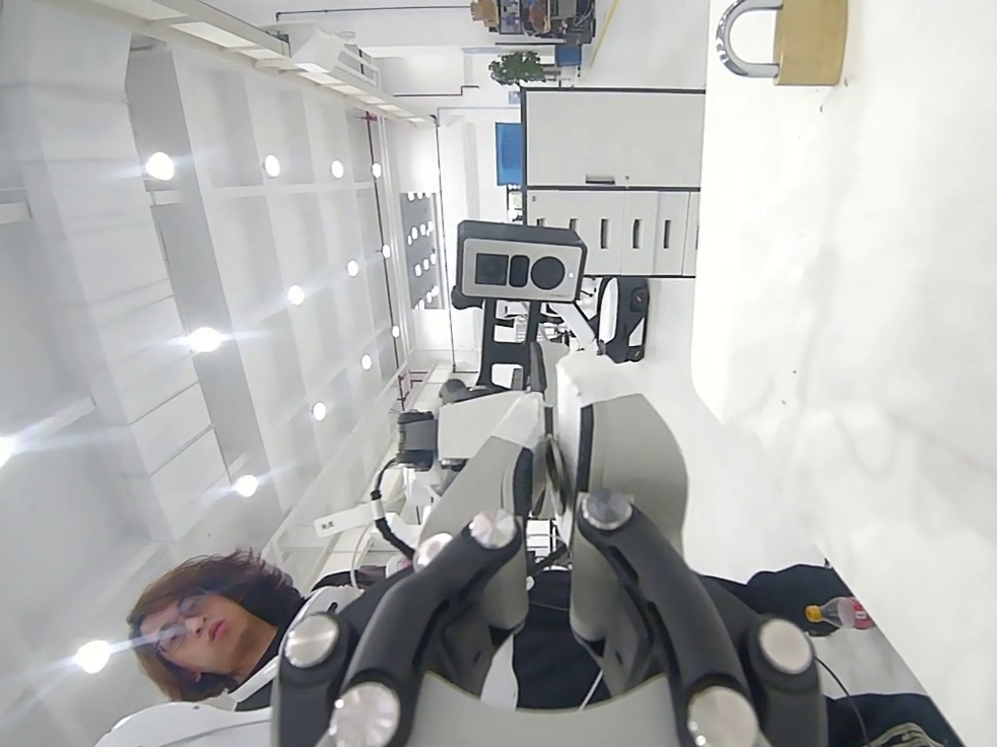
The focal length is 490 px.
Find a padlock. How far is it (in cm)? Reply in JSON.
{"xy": [811, 14], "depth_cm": 22.5}
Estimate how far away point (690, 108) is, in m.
1.65
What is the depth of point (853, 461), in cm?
24.3
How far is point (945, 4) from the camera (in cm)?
16.5
